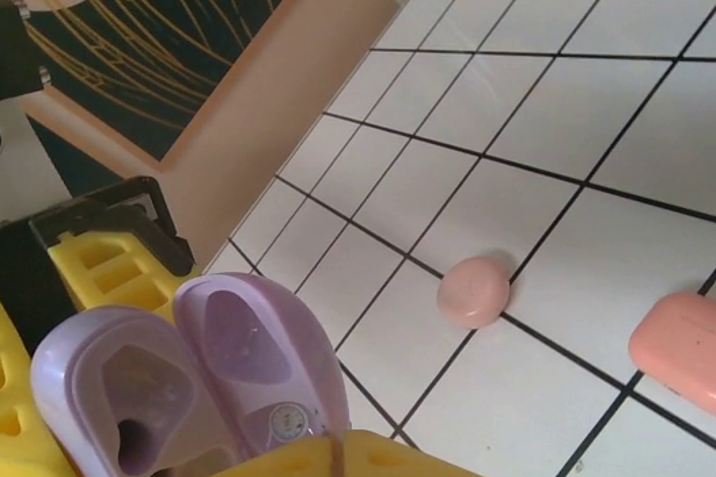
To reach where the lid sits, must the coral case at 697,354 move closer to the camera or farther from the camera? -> closer
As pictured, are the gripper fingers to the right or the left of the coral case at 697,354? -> left
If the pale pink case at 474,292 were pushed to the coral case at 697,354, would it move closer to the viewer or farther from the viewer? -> closer
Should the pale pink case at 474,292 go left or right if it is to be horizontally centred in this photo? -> left
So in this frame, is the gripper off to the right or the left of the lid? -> right
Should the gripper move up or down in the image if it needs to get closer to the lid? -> up
